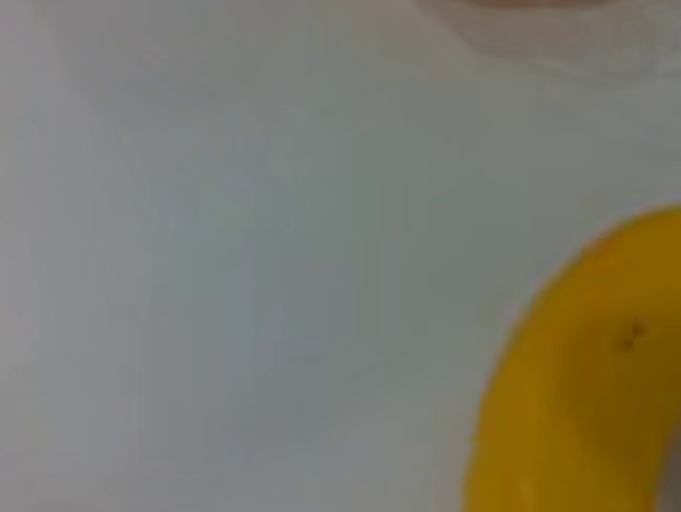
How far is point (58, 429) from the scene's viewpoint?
235 mm

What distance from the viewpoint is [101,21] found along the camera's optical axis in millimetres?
286

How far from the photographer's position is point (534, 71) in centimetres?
25.2

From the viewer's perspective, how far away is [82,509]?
0.225m

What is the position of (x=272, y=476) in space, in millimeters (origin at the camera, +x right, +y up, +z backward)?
(-15, -49, -220)

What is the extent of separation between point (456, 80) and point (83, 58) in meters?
0.110

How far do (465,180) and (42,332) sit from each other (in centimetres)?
11.3

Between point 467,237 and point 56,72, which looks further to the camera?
point 56,72

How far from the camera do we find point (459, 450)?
8.47 inches

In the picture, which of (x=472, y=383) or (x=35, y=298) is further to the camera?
(x=35, y=298)

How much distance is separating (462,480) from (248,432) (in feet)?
0.164

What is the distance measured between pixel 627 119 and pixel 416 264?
0.064 m

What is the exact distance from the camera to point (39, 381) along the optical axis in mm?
241

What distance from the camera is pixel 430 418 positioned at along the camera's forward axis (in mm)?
219

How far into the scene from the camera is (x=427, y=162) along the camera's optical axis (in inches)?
9.70

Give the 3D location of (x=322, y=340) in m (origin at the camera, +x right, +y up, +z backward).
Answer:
(-0.004, -0.020, -0.232)

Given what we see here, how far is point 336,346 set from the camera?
230 mm

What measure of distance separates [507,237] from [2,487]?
13.3 cm

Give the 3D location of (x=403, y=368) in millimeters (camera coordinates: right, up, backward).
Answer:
(15, -26, -225)

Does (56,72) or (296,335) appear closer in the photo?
(296,335)

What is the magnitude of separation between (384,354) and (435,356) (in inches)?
0.47
